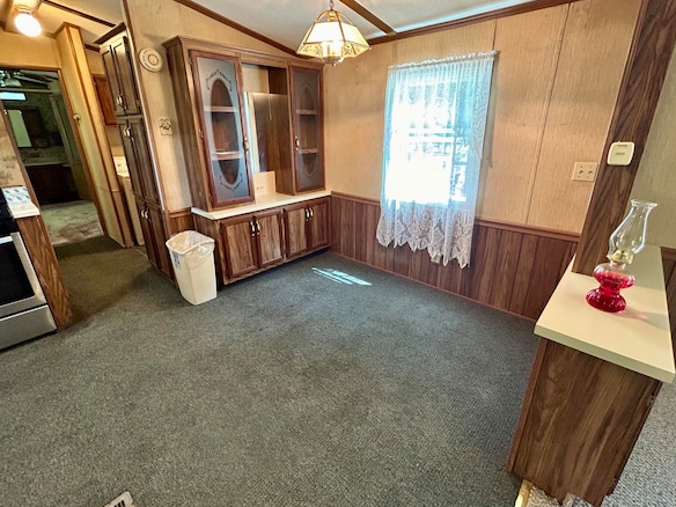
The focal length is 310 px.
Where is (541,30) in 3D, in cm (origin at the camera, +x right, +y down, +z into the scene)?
(132, -145, 195)

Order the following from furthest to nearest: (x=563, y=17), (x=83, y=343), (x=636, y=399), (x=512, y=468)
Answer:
(x=83, y=343)
(x=563, y=17)
(x=512, y=468)
(x=636, y=399)

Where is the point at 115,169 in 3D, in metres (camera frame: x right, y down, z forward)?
(-2.74, -1.04, 3.88)

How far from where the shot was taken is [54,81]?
5.73 m

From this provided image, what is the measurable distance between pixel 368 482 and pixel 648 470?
1.28m

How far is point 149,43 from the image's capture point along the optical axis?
246 cm

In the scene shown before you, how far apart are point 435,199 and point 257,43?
90.8 inches

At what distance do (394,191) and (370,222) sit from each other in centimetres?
53

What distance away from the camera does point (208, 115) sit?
8.64 feet

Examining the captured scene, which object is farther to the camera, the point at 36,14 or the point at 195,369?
the point at 36,14

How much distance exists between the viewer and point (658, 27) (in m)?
1.03

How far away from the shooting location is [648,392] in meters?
0.99

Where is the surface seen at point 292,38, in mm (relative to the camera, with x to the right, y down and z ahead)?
(-430, -2043, 2915)

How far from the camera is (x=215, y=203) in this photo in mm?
2826

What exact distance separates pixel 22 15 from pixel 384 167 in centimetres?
332

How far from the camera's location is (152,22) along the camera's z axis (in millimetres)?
2429

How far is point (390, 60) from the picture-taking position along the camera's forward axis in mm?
2699

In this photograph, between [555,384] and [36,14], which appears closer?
[555,384]

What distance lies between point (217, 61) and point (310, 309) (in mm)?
2198

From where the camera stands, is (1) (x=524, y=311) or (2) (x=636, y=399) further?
(1) (x=524, y=311)

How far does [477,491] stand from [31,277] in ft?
9.64

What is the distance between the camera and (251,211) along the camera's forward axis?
2948mm

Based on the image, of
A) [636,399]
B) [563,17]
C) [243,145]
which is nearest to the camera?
[636,399]
